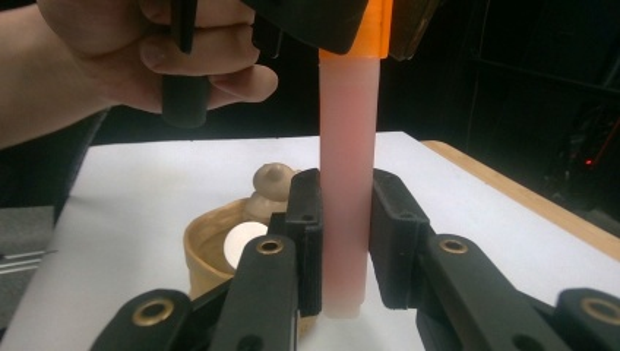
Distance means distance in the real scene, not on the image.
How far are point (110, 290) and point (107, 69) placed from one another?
15.0 cm

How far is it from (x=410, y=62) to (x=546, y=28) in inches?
18.00

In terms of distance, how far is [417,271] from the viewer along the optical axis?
0.248ft

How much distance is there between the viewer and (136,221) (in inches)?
11.29

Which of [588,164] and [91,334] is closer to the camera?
[91,334]

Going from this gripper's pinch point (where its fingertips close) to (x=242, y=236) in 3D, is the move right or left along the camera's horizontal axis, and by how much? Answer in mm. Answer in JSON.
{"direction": "left", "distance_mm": 41}

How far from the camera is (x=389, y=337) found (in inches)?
8.42

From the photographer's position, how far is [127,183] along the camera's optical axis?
337mm

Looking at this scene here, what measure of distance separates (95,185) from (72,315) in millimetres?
167

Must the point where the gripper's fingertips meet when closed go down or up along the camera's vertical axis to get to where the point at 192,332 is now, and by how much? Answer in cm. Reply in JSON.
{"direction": "down", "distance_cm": 2.1}

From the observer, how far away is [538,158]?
4.321 feet

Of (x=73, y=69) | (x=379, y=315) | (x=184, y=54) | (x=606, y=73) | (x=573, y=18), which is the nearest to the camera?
(x=184, y=54)

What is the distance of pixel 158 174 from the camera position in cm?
36.1

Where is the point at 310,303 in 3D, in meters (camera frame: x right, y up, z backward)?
(0.000, -0.031, -0.076)

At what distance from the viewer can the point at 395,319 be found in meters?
0.227

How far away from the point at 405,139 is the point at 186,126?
46.2 centimetres

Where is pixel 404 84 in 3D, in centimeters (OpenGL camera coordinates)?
(37.8, 37.0, -128.4)

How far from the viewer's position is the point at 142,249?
258 mm

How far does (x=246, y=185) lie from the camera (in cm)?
36.6

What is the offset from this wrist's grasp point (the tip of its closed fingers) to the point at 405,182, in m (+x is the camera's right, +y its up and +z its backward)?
(0.117, -0.002, -0.309)

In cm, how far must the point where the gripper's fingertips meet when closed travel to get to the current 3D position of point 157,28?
12.3

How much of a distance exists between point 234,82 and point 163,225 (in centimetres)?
17.9

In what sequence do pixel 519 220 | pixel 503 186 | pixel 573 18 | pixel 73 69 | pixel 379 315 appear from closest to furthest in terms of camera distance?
pixel 73 69
pixel 379 315
pixel 519 220
pixel 503 186
pixel 573 18

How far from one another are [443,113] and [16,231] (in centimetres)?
173.2

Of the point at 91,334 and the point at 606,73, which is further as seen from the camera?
the point at 606,73

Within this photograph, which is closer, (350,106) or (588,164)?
(350,106)

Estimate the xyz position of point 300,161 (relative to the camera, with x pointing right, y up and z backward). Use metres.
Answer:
(-0.014, 0.019, -0.438)
